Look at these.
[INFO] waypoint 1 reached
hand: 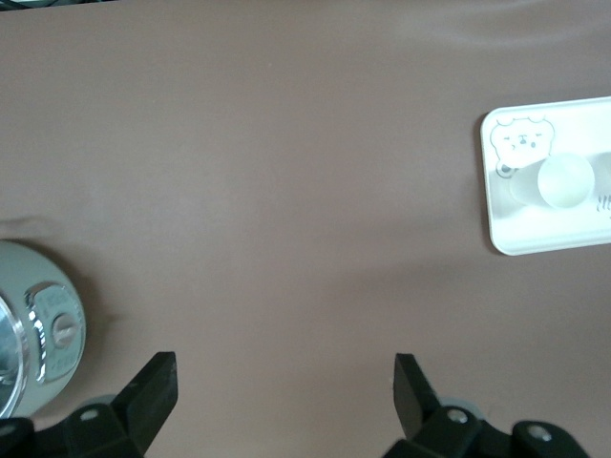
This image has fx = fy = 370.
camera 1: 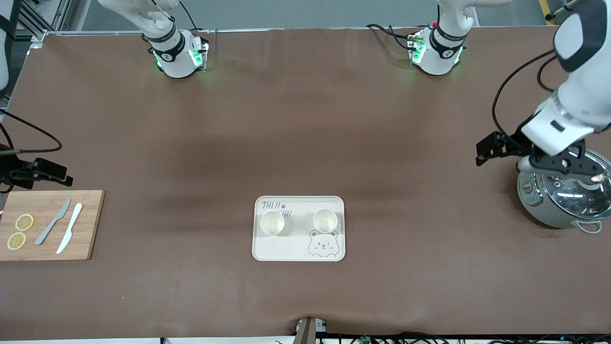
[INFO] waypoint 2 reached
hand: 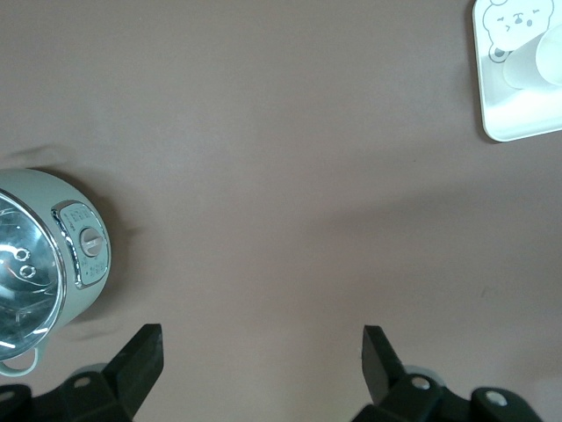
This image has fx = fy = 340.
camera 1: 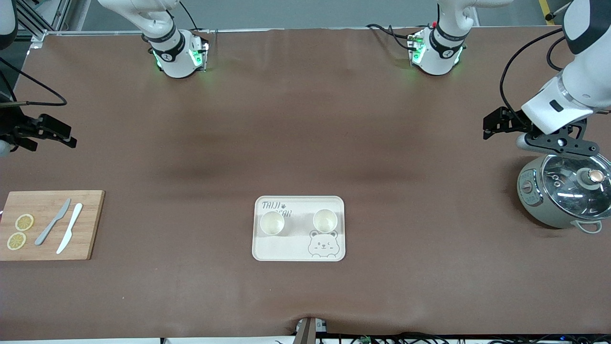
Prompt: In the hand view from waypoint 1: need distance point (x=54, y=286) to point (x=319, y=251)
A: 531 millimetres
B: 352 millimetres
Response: B

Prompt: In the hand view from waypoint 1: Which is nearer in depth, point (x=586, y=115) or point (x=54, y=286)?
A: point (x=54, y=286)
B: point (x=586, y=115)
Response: A

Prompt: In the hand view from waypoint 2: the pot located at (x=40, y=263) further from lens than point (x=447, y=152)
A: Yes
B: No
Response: B

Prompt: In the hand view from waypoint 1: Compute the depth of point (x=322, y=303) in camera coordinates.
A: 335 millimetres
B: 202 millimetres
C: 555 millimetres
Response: C

